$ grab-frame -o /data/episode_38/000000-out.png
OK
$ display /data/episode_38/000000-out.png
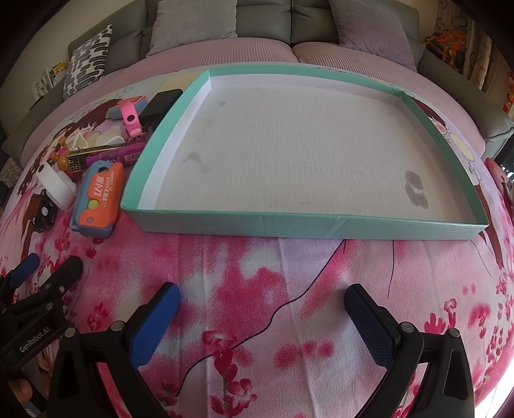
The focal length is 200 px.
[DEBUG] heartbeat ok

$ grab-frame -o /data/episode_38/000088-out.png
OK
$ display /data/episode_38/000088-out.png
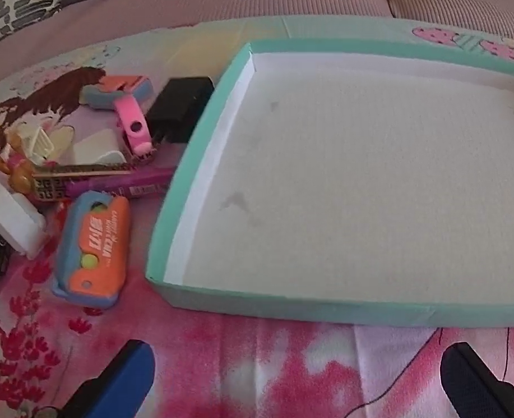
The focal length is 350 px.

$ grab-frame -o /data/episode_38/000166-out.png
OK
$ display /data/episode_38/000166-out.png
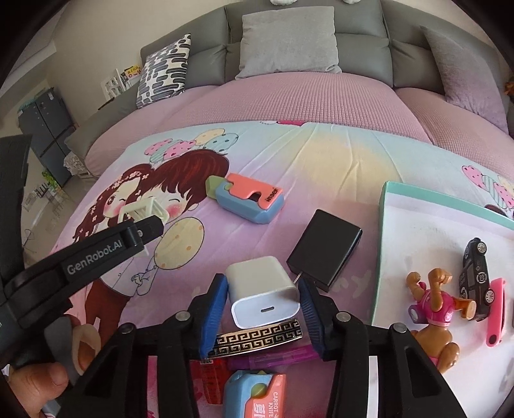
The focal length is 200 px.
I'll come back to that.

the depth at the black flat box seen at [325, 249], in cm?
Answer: Approx. 13.8 cm.
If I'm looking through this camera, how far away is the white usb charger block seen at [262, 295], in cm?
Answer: Approx. 10.6 cm.
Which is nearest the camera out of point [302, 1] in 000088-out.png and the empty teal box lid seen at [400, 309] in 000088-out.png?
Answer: The empty teal box lid seen at [400, 309] in 000088-out.png.
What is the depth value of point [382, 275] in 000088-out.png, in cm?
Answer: Approx. 16.3 cm.
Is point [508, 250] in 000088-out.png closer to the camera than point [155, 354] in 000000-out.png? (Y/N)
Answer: N.
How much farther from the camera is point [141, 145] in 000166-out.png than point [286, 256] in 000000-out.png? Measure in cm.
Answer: 28.4 cm.
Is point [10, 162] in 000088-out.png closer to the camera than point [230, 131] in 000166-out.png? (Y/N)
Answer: Y.
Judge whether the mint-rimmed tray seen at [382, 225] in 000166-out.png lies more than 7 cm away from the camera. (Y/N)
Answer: Y.
